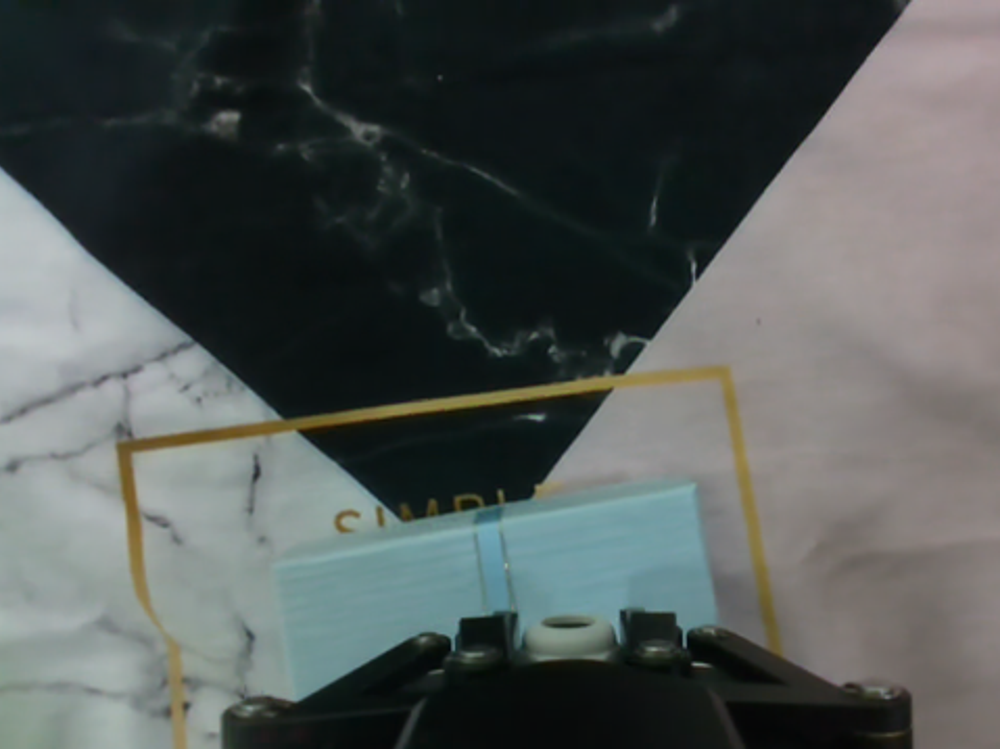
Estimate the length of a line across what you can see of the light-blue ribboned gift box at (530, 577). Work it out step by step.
Actual span ≈ 15.4 cm
Opposite edges: (282, 623), (705, 546)
Apparent span = sqrt((705 - 282)^2 + (623 - 546)^2) = 430 px
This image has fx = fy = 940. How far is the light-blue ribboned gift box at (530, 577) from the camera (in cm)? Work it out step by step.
Depth = focal length * actual span / apparent span = 940 * 15.4 / 430 = 33.7 cm
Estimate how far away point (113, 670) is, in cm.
39.2
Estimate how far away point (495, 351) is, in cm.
40.2
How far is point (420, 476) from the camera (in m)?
0.40
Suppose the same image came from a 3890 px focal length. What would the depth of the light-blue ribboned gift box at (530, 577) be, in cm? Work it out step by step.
Depth = focal length * actual span / apparent span = 3890 * 15.4 / 430 = 139.3 cm
